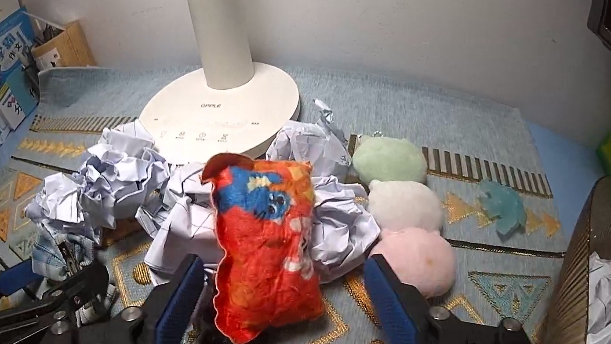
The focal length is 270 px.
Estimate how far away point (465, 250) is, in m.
0.15
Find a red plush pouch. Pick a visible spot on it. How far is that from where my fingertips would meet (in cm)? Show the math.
Where the fingertips would meet: at (285, 261), depth ≈ 12.9 cm
Red plush pouch: at (266, 254), depth ≈ 10.4 cm
Ahead = object depth - fingertip depth = 10.4 - 12.9 = -2.5 cm
Right of the fingertips ≈ -0.8 cm
Down from the fingertips ≈ -1.0 cm
Distance = √(ahead² + right² + down²) = √((-2.5)² + (-0.8)² + (-1.0)²) = 2.8 cm
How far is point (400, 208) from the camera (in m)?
0.14
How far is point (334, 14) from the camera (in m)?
0.22
